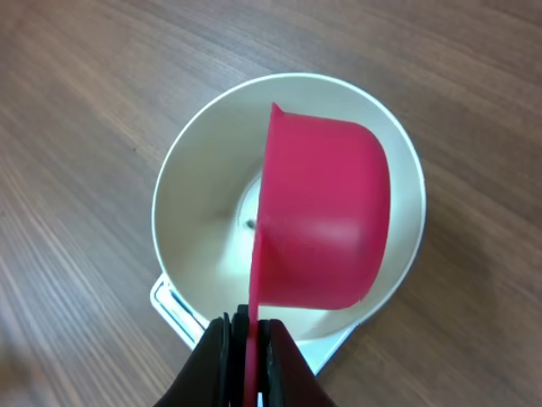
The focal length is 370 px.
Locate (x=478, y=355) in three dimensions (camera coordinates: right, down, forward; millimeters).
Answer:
(145, 106, 264)

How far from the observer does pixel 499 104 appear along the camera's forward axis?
0.972ft

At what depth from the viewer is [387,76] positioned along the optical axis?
327mm

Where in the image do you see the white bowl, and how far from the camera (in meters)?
(201, 215), 0.281 meters

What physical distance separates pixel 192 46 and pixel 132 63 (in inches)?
3.12

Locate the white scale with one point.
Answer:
(173, 300)

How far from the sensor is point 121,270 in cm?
36.2

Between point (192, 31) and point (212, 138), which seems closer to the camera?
point (212, 138)

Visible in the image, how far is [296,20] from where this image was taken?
36.7cm

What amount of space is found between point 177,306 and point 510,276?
0.259 m

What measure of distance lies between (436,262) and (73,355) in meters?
0.350

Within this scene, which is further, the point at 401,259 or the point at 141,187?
the point at 141,187

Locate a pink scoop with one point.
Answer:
[325,226]

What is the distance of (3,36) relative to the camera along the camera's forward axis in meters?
0.508

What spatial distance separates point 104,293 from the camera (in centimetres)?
36.2

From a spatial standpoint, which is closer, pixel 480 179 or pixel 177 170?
pixel 177 170

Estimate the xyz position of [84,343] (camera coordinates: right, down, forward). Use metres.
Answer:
(-0.189, 0.141, 0.357)

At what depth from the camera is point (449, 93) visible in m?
0.309

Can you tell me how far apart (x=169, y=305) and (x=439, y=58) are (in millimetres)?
316

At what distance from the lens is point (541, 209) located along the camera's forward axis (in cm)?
27.3
